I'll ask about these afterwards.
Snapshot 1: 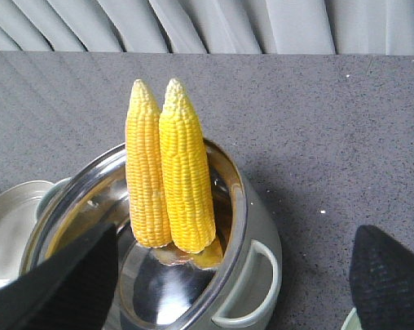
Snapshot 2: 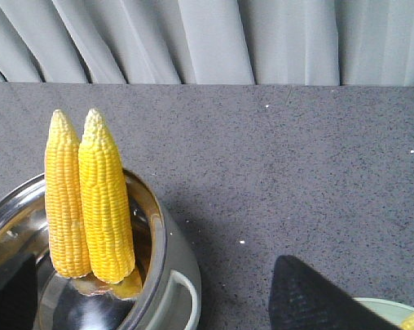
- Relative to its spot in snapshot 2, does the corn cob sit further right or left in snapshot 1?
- right
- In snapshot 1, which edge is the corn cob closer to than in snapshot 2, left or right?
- right
